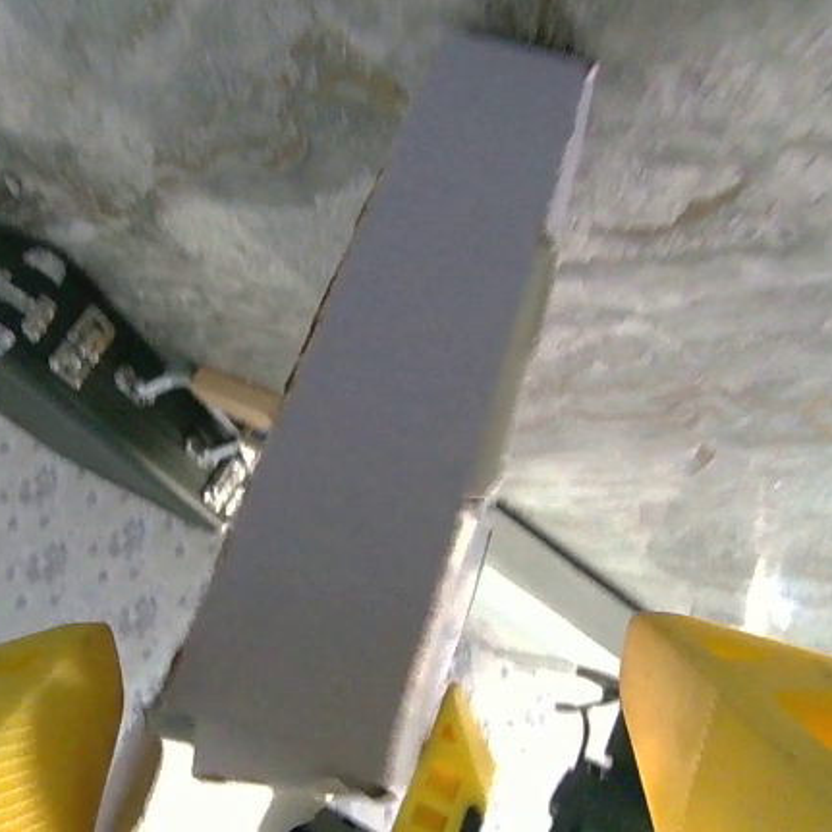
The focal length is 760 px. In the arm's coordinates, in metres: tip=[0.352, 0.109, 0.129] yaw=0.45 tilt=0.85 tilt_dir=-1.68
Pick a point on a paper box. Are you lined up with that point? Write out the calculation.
Paper box: at (390, 466)
Going straight down, the gripper lands at: (691, 60)
Error right in the image ≈ -0.011 m
Error up in the image ≈ -0.014 m
Image right, in the arm's axes = (cos(yaw), sin(yaw)) = (cos(0.45), sin(0.45)) = (0.900, 0.435)
Image up, in the arm's axes = (-sin(yaw), cos(yaw)) = (-0.435, 0.900)
Move = error right × image right + error up × image up = -0.011 × (0.900, 0.435) + (-0.014) × (-0.435, 0.900) = (-0.004, -0.017) m
New position = tip + move = (0.352, 0.109) + (-0.004, -0.017) = (0.348, 0.092) m
Distance to move = √((-0.004)² + (-0.017)²) = 0.017 m
Lined up (within 0.02 m)? 0.017 < 0.02, so yes
